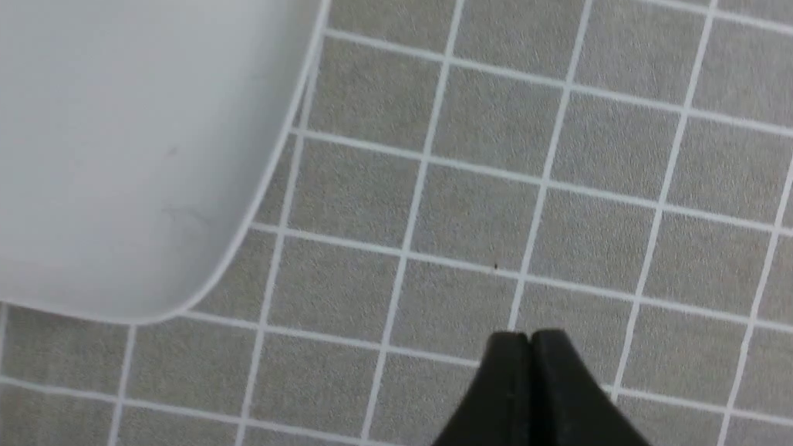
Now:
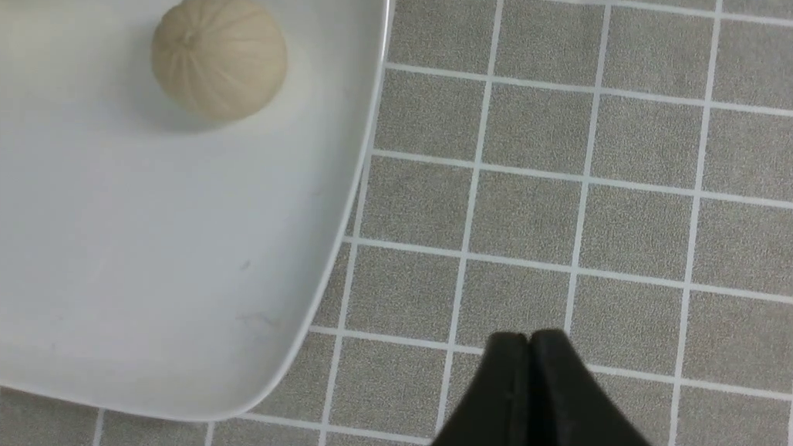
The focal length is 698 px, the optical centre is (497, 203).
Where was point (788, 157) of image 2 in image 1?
[786, 78]
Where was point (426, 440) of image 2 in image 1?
[375, 348]
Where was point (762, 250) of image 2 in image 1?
[743, 176]
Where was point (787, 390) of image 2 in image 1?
[746, 313]
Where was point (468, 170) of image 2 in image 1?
[437, 64]
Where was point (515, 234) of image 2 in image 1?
[484, 139]
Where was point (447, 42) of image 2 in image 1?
out of view
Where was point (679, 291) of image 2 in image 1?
[652, 211]
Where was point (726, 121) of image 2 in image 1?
[728, 34]
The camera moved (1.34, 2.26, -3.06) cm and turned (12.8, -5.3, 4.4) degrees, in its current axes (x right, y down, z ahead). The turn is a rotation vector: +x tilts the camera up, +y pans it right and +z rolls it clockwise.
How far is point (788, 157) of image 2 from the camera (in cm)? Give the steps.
Same point in image 1: (786, 78)
Lens distortion: small
With the camera's turn undone = (786, 78) rotated by (-12.8, 5.3, -4.4) degrees = (854, 208)
Parallax in x = 854 - 788 = 66 px
Pixels from centre = 854 - 497 = 357 px
Depth = (focal length * move right - pixels from centre * move ahead) / parallax = (698 * 1.34 - 357 * (-3.06)) / 66 = (935.32 - (-1092.42)) / 66 = 2027.74 / 66 = 30.7 cm
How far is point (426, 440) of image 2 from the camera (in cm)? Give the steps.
Same point in image 1: (375, 348)
Lens distortion: small
With the camera's turn undone = (375, 348) rotated by (-12.8, 5.3, -4.4) degrees = (453, 526)
Parallax in y = 526 - 440 = 86 px
Pixels from centre = 526 - 203 = 323 px
Depth = (focal length * move down - pixels from centre * move ahead) / parallax = (698 * 2.26 - 323 * (-3.06)) / 86 = (1577.48 - (-988.38)) / 86 = 2565.86 / 86 = 29.8 cm
